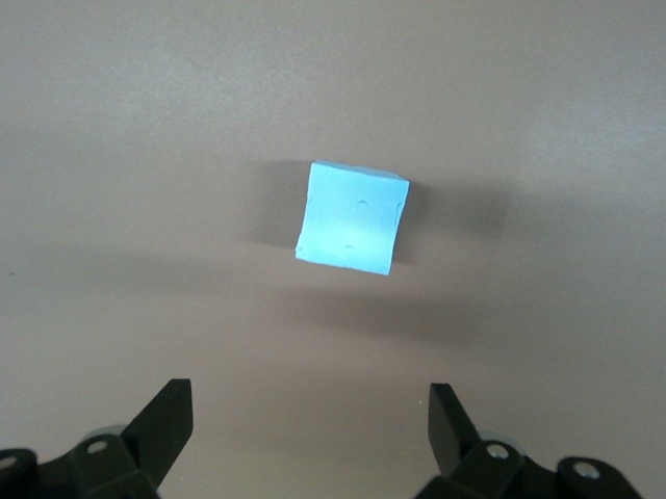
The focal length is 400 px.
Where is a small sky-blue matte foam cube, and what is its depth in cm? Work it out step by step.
Location: (355, 205)
Opposite edges: (343, 266), (361, 168)
Size in the image = sqrt((361 - 343)^2 + (266 - 168)^2) = 100 px
Physical size: about 6.2 cm
Distance from the camera = focal length * physical size / size in the image = 400 * 6.2 / 100 = 24.8 cm
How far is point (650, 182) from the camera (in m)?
0.29
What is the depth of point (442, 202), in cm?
30.1
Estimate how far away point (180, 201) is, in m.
0.30
